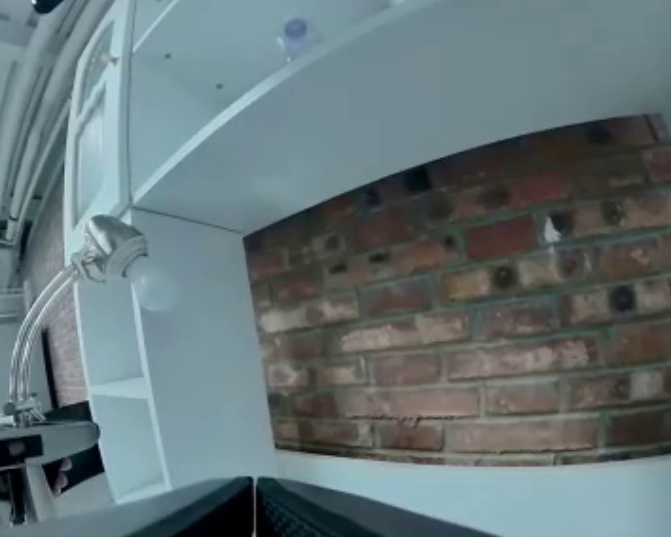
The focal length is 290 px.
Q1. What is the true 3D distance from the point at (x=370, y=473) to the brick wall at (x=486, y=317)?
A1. roughly 29.5 centimeters

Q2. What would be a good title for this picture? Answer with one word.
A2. Brickwork

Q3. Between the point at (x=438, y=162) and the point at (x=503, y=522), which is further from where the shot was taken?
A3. the point at (x=438, y=162)

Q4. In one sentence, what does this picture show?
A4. It shows white shelving units framing an exposed brick wall, with a silver lamp at the left and the dark tips of a gripper at the bottom.

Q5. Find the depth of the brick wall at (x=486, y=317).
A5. roughly 42.0 centimeters

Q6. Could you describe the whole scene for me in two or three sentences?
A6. A tilted, wide-angle view shows white shelving and cabinets built around a rough wall of reddish-brown bricks. A shiny metal lamp with a bare round bulb stands on the left, and a small translucent bluish object sits on an upper shelf. Dark gripper parts poke in at the bottom edge, and pale pipes run along the ceiling at the upper left.

